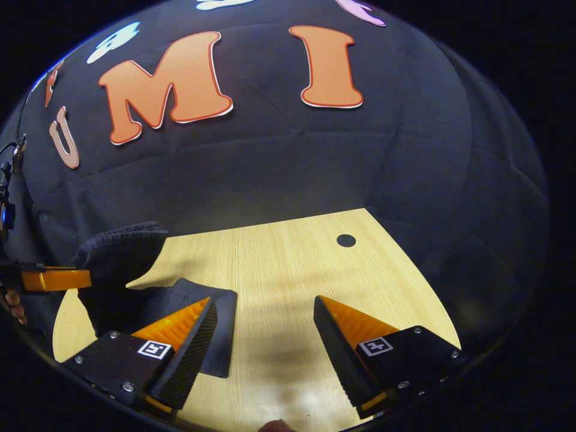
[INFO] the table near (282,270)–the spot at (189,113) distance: 46.1cm.
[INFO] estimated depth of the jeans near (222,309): 31.2cm.
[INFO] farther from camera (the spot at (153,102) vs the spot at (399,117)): The spot at (399,117).
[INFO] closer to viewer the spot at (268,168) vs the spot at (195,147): The spot at (195,147).
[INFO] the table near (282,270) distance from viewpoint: 43.3cm.
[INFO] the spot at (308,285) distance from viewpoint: 39.4cm.
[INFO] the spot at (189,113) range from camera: 32.6cm.
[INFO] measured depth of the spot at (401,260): 45.1cm.
